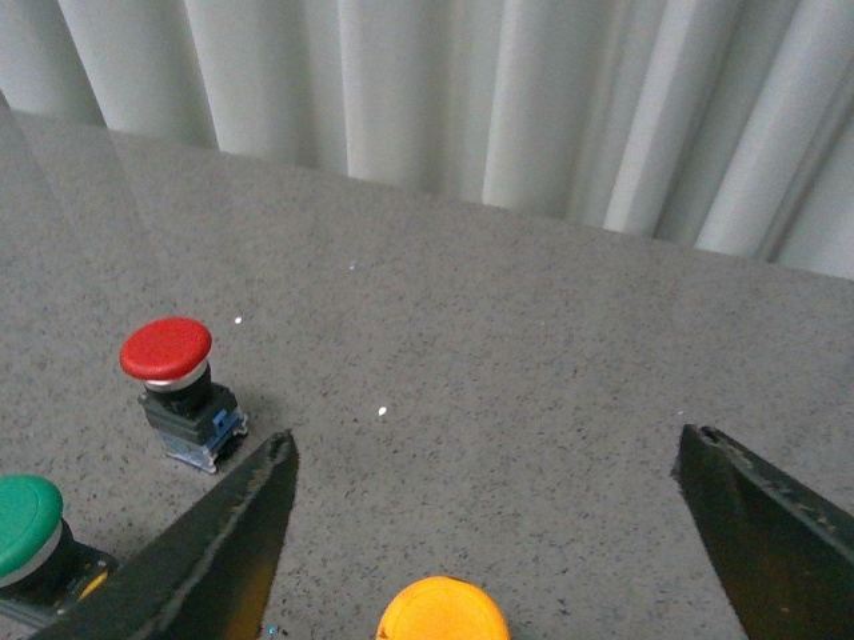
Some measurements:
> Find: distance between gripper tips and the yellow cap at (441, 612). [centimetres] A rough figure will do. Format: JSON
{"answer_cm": 8}
